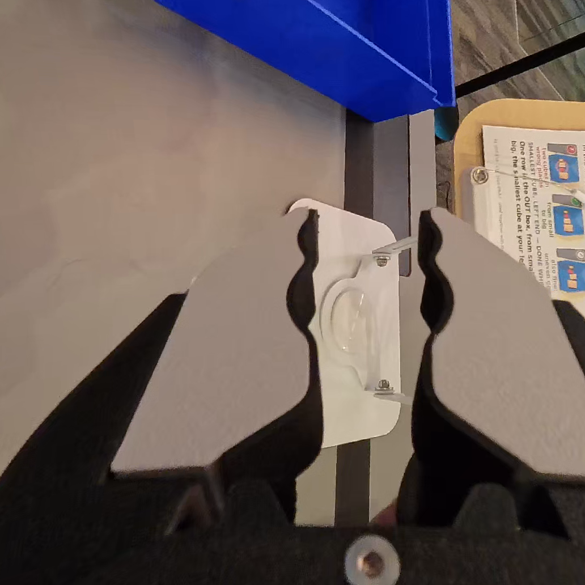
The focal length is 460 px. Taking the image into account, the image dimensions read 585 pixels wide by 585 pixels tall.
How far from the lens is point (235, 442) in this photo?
2.74 inches

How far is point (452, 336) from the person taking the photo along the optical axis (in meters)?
0.080

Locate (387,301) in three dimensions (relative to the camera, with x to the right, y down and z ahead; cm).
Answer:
(10.9, 0.9, 49.7)

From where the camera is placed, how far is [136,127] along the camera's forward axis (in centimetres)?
33.8

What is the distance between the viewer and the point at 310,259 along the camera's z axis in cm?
11.9

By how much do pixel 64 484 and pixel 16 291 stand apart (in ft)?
0.835

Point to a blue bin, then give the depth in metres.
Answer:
(295,36), 0.365 metres

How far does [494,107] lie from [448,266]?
30.1 centimetres

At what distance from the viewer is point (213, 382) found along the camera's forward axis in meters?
0.079

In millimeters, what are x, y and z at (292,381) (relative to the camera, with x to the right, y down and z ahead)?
(1, 14, 77)

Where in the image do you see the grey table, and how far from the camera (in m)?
(1, 118), 0.289 m

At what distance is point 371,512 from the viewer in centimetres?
46.2

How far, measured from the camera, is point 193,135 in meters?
0.366

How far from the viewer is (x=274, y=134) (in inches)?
16.50
